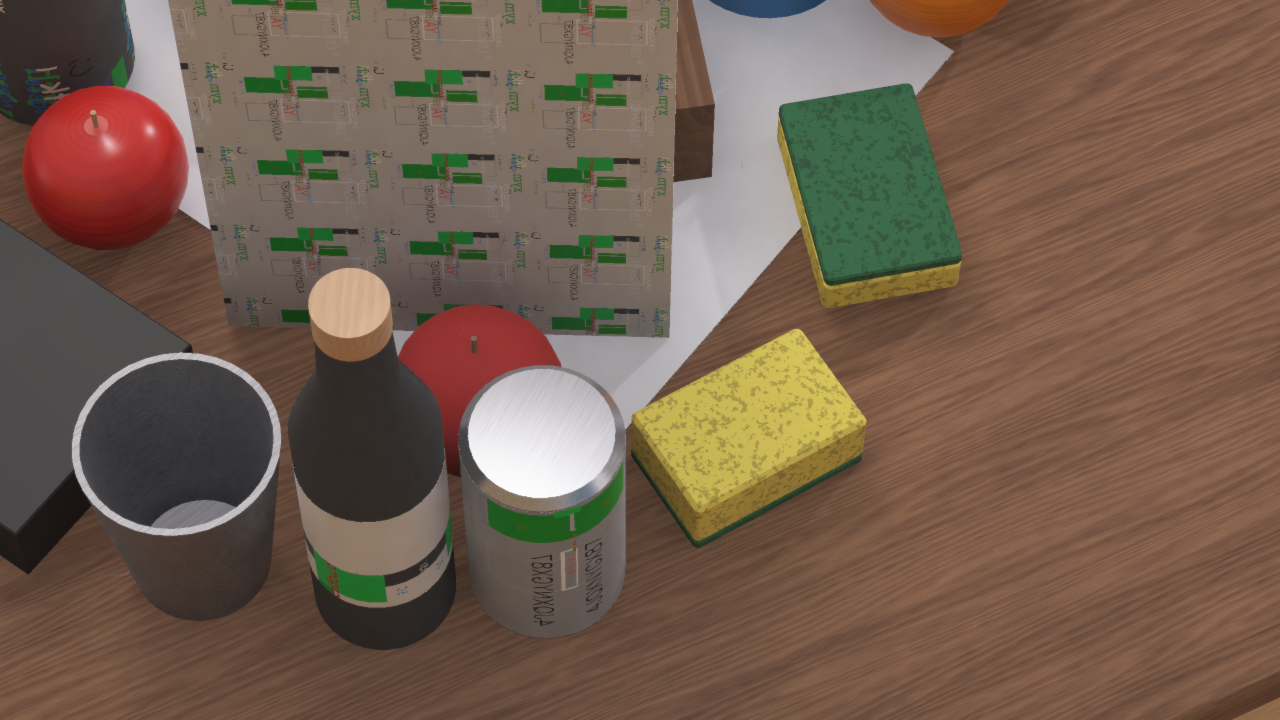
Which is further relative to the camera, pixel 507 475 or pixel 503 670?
pixel 503 670

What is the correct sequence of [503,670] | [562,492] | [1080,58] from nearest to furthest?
1. [562,492]
2. [503,670]
3. [1080,58]

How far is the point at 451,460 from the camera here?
148.1 centimetres

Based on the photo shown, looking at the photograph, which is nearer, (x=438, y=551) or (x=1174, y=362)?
(x=438, y=551)

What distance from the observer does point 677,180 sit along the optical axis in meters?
1.596

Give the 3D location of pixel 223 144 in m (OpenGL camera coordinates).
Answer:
(-0.168, 0.087, -1.432)

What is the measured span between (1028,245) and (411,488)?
0.352 metres

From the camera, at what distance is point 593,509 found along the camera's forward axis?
139.4 centimetres

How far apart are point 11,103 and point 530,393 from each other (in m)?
0.332

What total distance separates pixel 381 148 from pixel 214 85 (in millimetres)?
76

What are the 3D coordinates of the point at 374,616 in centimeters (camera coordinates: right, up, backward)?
(-10.9, -10.5, -145.3)

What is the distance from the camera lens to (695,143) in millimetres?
1572

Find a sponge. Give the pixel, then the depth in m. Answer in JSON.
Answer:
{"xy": [868, 195], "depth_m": 1.563}

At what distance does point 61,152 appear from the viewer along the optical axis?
152.8cm

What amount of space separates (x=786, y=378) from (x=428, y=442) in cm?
20.3

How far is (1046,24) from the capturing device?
5.392ft

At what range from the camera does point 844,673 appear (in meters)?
1.476

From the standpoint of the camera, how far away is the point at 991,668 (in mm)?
1478
